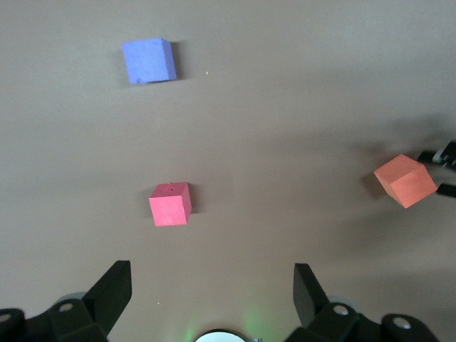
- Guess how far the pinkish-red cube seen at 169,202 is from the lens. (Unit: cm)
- It's roughly 49.1 cm from the lens.
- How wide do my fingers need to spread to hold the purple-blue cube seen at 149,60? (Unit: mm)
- Probably around 72 mm.
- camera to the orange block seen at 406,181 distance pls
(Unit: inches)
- The orange block seen at 406,181 sits about 18.2 in away.
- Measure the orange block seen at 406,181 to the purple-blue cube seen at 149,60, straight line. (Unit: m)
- Around 0.457 m.
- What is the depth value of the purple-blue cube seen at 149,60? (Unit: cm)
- Close to 40.8 cm.
